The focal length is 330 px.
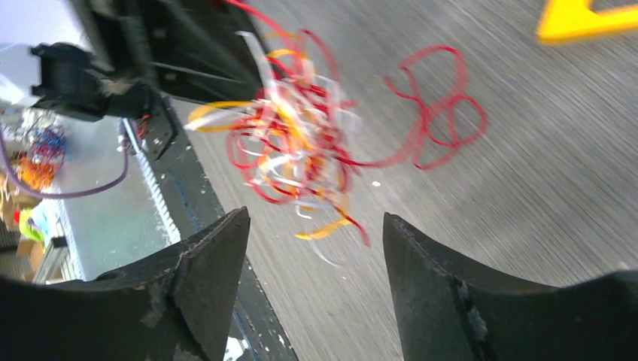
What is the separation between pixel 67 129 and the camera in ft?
2.415

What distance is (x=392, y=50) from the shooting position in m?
0.283

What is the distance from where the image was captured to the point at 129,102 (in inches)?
18.98

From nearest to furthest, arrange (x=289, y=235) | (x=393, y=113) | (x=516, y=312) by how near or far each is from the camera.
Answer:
(x=516, y=312) → (x=393, y=113) → (x=289, y=235)

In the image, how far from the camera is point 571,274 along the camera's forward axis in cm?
21.2

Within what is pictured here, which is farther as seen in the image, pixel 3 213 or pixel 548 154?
pixel 3 213

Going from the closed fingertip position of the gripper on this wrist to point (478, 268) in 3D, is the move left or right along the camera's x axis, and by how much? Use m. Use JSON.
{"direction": "right", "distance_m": 0.044}

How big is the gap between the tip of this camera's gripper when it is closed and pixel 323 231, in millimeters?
178

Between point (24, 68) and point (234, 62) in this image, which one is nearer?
point (234, 62)

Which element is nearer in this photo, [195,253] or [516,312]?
[516,312]

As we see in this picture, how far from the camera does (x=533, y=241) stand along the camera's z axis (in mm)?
225

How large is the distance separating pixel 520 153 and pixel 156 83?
240 mm

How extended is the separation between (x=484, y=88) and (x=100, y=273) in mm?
730

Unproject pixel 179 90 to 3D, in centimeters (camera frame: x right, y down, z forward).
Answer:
(-8.1, -5.2, 18.6)

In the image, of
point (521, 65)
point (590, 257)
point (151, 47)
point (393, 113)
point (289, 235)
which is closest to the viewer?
point (151, 47)

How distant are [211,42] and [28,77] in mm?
362

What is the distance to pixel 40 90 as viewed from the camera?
0.381 m

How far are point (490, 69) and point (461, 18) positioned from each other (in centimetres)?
4.8

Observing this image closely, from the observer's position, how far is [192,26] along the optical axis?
149 millimetres

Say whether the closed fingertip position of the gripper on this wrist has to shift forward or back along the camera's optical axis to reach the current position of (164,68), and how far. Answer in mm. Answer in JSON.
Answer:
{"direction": "forward", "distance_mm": 24}

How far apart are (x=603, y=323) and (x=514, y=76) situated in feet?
0.775

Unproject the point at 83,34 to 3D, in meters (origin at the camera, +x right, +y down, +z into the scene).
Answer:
(-0.113, -0.070, 0.153)

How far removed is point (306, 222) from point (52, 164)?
0.757 metres

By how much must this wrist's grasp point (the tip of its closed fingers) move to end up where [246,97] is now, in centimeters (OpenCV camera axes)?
(-4.0, -6.6, 3.8)

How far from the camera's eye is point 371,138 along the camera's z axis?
11.66 inches

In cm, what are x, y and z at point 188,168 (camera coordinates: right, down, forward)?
(-18.9, -1.8, 46.3)

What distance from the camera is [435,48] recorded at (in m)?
0.262
